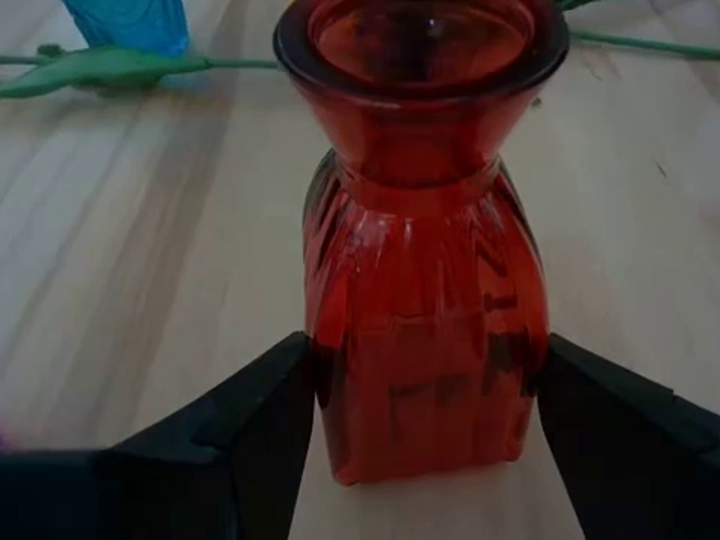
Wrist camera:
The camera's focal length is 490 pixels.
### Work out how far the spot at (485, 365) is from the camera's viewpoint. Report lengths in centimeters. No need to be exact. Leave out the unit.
10

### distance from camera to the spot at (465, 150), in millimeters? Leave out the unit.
73

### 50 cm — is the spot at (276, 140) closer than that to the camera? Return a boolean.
true

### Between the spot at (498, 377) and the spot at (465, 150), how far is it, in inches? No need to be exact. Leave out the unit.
2

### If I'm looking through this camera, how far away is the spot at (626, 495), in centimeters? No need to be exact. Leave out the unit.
7

